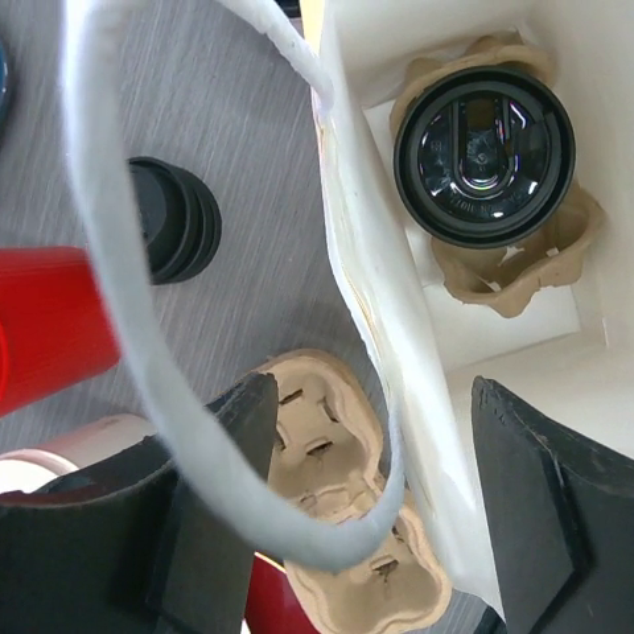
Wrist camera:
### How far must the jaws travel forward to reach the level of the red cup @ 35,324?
4.2 inches.

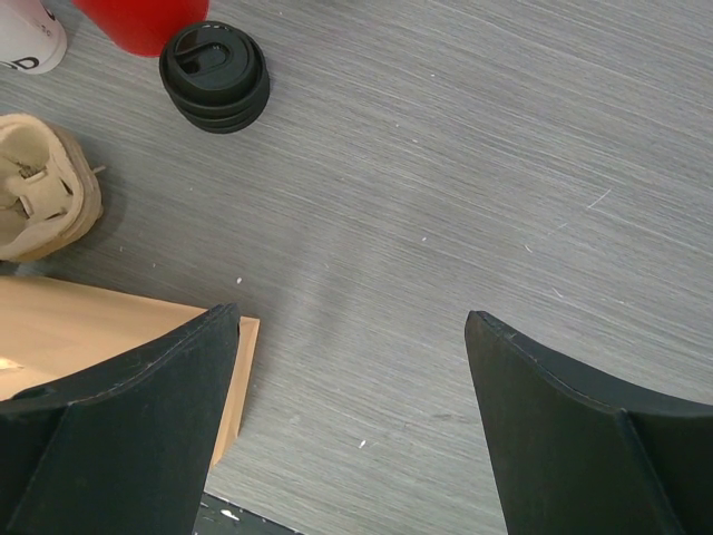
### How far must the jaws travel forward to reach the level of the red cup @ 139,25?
12.1 inches.

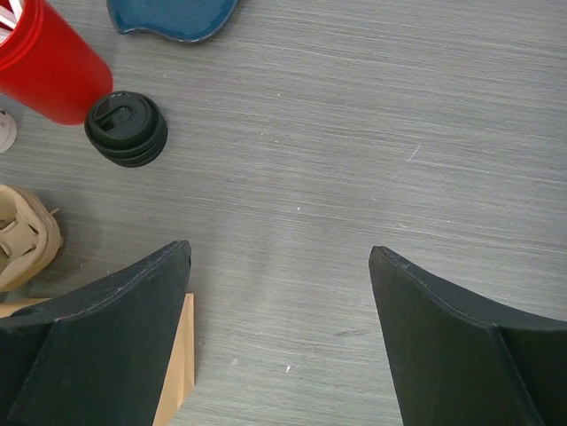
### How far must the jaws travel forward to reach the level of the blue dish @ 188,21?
15.9 inches.

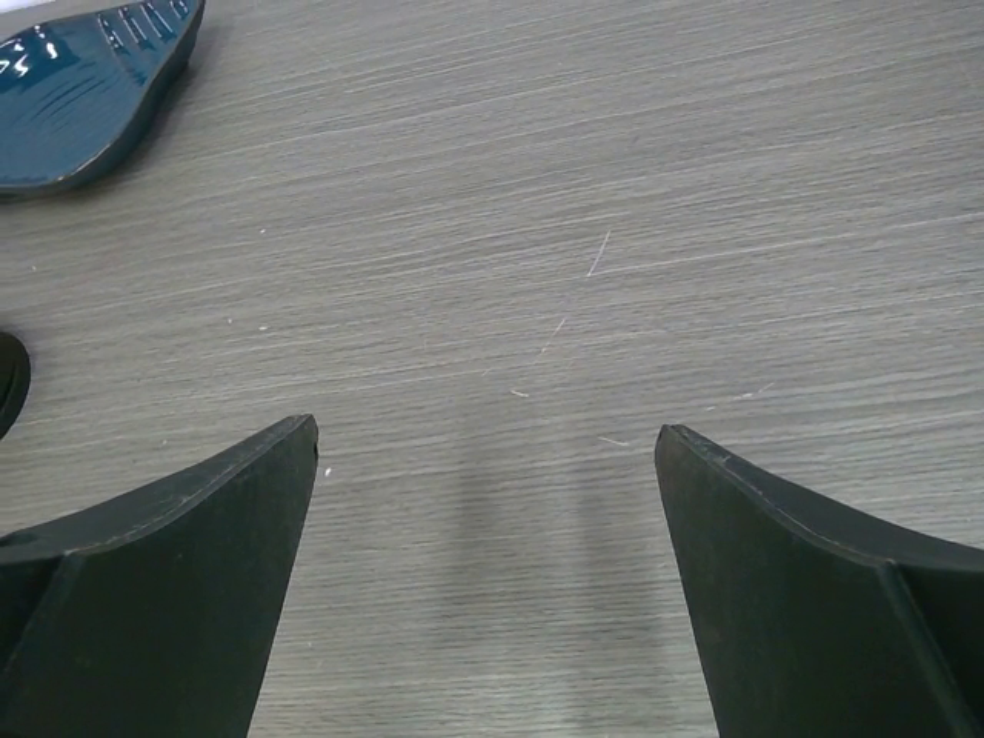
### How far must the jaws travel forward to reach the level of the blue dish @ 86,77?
13.1 inches.

